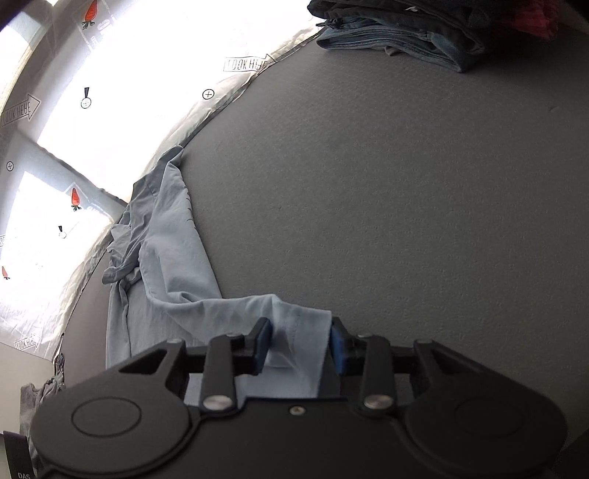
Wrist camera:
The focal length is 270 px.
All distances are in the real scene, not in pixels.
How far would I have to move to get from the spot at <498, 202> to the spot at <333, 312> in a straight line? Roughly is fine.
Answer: I'd say 13 cm.
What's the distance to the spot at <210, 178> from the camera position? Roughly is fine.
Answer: About 39 cm.
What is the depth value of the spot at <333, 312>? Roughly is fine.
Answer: Depth: 18 cm.
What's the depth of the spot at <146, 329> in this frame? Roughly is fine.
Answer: Roughly 31 cm from the viewpoint.
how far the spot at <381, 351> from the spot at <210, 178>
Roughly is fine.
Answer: About 38 cm.
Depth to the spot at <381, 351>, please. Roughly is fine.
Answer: Roughly 8 cm from the viewpoint.
